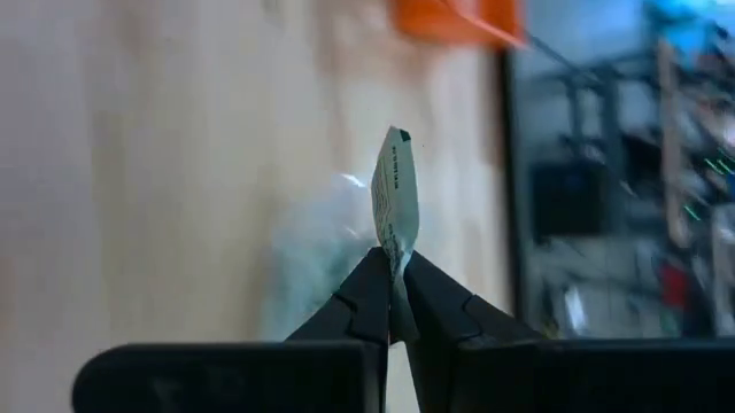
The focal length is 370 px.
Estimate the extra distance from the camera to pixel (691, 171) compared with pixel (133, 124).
around 231.3 centimetres

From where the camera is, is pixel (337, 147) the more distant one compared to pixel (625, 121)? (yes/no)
no

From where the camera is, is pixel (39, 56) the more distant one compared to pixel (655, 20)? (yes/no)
no

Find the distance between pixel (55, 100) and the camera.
around 13.2 centimetres

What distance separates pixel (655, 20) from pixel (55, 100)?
around 396.9 centimetres

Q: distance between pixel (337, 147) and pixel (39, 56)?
around 14.1 centimetres

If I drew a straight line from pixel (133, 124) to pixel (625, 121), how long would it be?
around 316.8 centimetres

